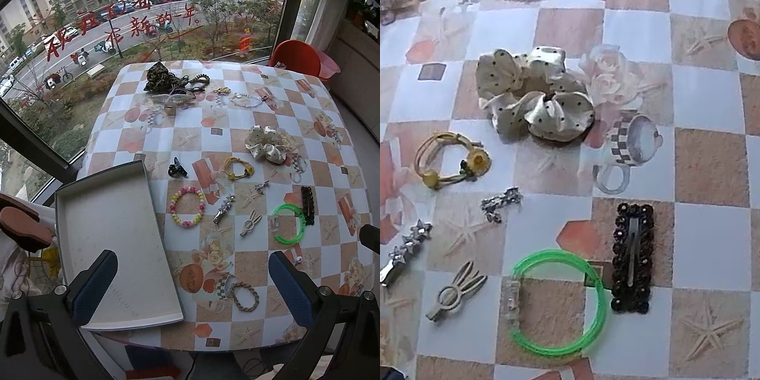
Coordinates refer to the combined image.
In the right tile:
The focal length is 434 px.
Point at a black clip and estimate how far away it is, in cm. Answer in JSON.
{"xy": [633, 256], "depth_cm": 31.7}
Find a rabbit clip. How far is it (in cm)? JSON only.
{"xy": [455, 298], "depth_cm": 31.9}
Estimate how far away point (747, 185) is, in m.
0.332
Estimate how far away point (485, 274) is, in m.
0.323
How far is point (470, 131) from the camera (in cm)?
35.1
